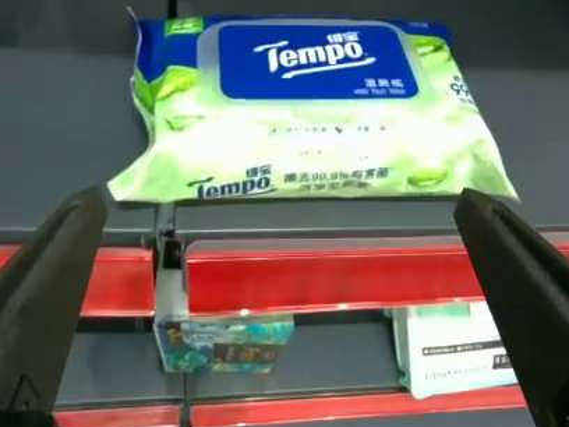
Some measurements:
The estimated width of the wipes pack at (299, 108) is 97 millimetres.
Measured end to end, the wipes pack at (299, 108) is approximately 167 millimetres.
